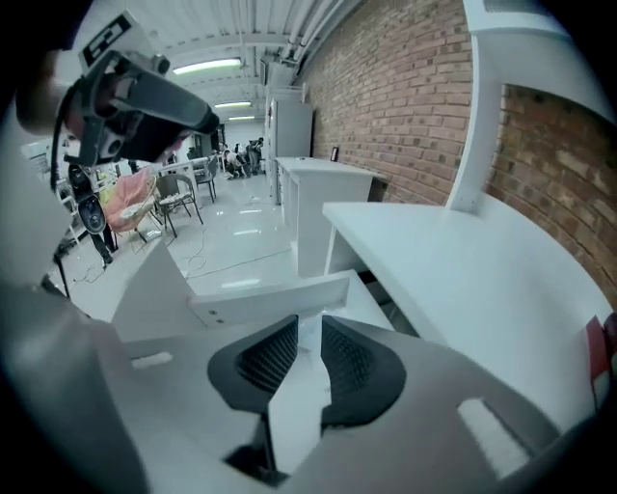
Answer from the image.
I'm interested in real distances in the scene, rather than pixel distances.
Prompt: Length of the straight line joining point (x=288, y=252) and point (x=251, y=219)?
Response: My estimate is 0.827 m.

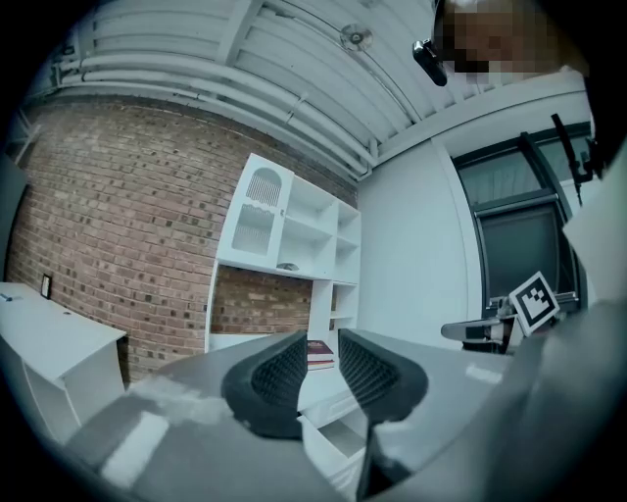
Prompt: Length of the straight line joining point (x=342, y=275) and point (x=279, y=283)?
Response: My estimate is 0.531 m.

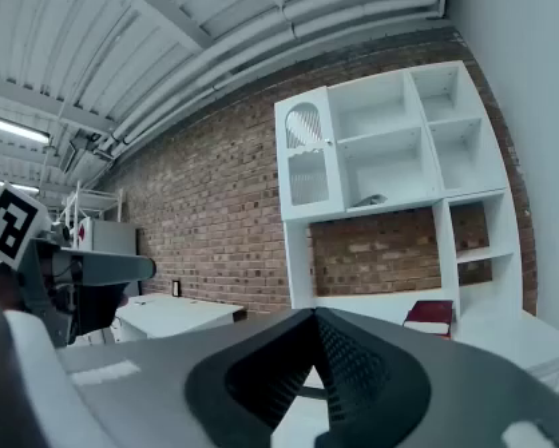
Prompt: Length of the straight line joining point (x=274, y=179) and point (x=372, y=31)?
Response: My estimate is 1.316 m.

